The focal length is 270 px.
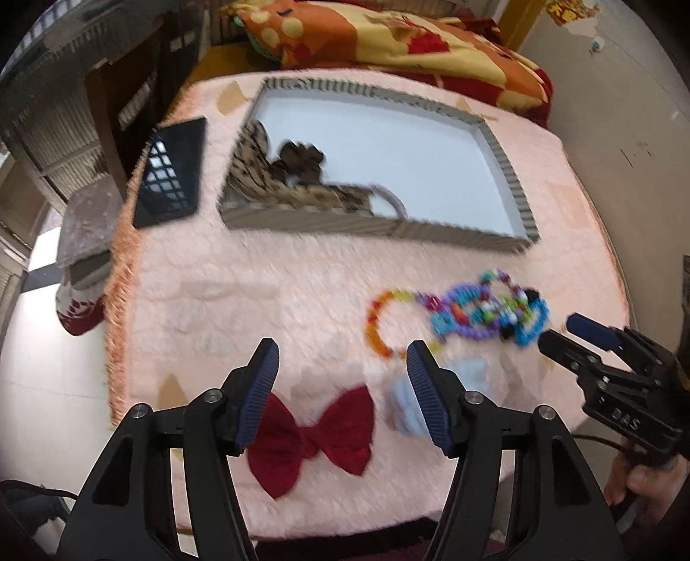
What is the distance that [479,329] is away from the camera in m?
0.224

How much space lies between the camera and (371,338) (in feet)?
0.672

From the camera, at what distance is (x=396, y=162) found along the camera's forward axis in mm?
278

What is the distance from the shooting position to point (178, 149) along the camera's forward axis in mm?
234

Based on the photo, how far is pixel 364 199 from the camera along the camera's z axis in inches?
8.83

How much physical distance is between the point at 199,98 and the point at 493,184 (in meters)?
0.426

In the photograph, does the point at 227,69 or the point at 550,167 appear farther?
the point at 550,167

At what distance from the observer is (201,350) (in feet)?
0.592

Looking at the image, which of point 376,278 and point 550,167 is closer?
point 376,278

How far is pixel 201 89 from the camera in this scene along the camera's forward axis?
264mm

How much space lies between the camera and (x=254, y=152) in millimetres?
188

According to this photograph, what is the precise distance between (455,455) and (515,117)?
1.983ft

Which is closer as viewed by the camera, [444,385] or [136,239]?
[444,385]

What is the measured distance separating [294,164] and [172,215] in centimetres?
12.5

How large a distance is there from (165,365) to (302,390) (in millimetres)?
111

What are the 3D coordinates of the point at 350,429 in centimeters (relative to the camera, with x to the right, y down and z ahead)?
(0.6, 10.4, 16.8)

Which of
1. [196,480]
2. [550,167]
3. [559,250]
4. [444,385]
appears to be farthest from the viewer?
[550,167]

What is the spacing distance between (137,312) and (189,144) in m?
0.194

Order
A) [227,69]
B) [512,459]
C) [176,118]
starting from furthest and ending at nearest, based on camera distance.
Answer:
[227,69] > [176,118] > [512,459]

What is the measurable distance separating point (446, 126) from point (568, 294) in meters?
0.303

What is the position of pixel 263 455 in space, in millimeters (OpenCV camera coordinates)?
(-52, 116, 146)

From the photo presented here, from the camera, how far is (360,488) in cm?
16.2

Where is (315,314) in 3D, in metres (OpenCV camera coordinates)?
(-0.020, 0.026, 0.207)
